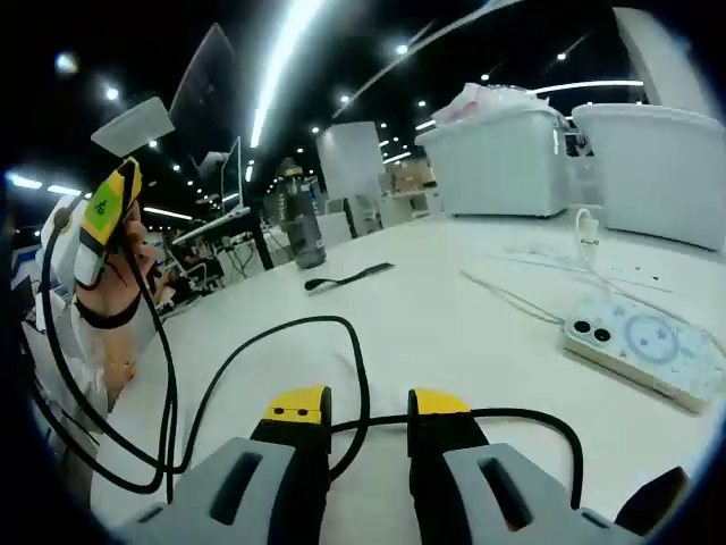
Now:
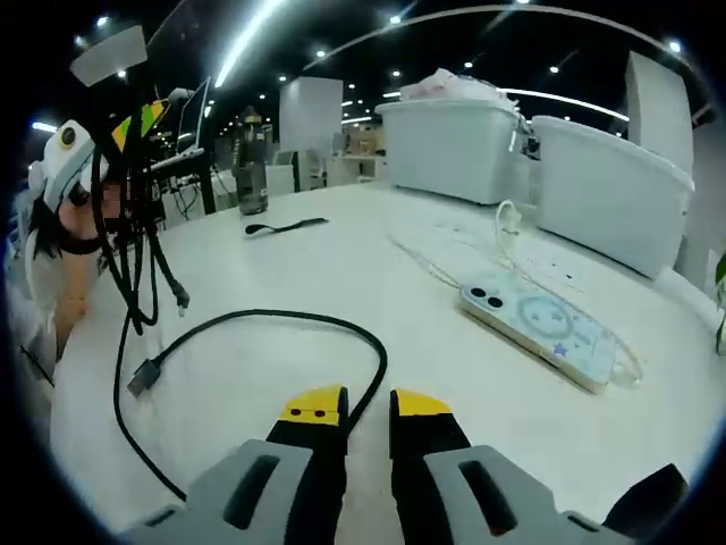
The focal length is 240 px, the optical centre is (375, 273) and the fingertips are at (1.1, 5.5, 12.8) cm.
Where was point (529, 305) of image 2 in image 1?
[634, 329]
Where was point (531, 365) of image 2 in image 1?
[644, 401]
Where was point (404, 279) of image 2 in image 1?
[493, 324]
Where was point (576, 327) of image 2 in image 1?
[681, 341]
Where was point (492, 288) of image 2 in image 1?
[595, 318]
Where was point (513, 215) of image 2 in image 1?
[590, 223]
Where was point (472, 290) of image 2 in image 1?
[575, 324]
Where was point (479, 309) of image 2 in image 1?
[587, 347]
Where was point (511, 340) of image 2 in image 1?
[623, 376]
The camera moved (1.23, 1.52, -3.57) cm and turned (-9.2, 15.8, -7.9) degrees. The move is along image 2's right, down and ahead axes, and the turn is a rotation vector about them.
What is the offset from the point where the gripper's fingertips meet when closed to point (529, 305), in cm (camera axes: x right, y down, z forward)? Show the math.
Same point in image 1: (634, 329)
Lens distortion: too large to triangulate
Depth by eye ≈ 17.5 cm
Right of the camera ≈ 13.2 cm
Down from the camera ≈ 2.8 cm
Offset = (right, down, depth) - fingertips = (13.2, 2.8, 17.5) - (1.1, 5.5, 12.8) = (12.1, -2.7, 4.7) cm
Between the fingers? no
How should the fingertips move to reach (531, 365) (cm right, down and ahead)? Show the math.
Same point in image 1: (644, 401)
Lens distortion: too large to triangulate
Depth by eye ≈ 13.8 cm
Right of the camera ≈ 11.3 cm
Down from the camera ≈ 6.7 cm
Offset = (right, down, depth) - fingertips = (11.3, 6.7, 13.8) - (1.1, 5.5, 12.8) = (10.2, 1.2, 1.0) cm
Between the fingers? no
